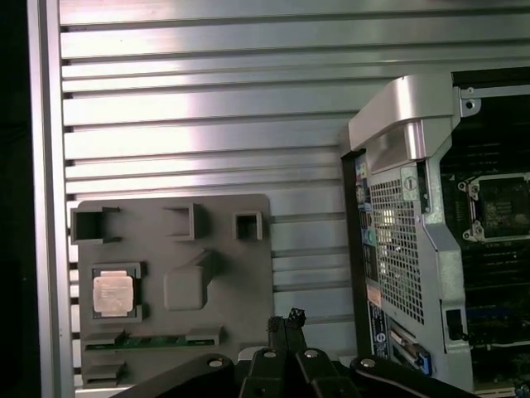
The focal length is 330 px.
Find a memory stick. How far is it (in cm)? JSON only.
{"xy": [157, 340], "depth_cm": 35.8}
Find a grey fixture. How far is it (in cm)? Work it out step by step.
Position in the image: (220, 241)
Endpoints: (80, 294), (272, 285)
Apparent span = sqrt((272 - 80)**2 + (294 - 285)**2) = 192 px
Actual span ~ 21.9 cm
Distance from the camera = focal length * actual span / apparent span = 330 * 21.9 / 192 = 37.6 cm
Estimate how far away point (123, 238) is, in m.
0.373
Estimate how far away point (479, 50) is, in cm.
38.9
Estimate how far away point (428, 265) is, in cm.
22.5
